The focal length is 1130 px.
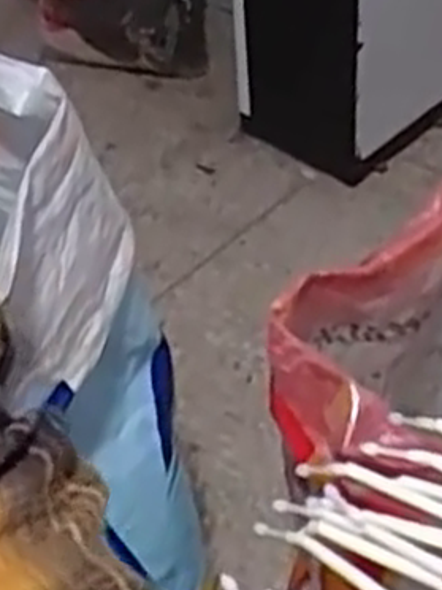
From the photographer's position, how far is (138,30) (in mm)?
1789

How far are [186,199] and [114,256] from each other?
97.4cm

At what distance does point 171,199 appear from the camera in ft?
5.51

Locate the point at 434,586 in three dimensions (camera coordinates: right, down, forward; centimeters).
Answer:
(7.9, 10.7, 44.1)

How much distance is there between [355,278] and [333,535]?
296mm

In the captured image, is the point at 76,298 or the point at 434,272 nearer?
the point at 76,298

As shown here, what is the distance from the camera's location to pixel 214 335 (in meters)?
1.47

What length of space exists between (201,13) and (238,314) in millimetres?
629

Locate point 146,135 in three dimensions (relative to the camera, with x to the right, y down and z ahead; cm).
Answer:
(-12.3, -26.5, 186.1)

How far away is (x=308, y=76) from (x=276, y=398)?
3.176ft

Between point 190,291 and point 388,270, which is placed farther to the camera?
point 190,291

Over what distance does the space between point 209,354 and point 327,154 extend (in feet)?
1.30

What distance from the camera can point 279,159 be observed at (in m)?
1.71

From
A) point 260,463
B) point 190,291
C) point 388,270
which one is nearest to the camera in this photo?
point 388,270

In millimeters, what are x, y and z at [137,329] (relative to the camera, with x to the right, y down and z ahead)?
(-56, 22, 756)

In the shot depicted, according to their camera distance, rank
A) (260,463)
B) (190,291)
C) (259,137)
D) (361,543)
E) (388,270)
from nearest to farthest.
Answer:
(361,543) < (388,270) < (260,463) < (190,291) < (259,137)

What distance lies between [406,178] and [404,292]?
986 mm

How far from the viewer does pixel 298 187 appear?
1.67m

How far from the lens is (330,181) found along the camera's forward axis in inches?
66.07

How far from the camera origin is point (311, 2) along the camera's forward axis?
4.944 ft

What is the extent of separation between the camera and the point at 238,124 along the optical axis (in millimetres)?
1737

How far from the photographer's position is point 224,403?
138.6 centimetres

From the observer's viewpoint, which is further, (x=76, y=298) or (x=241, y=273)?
(x=241, y=273)
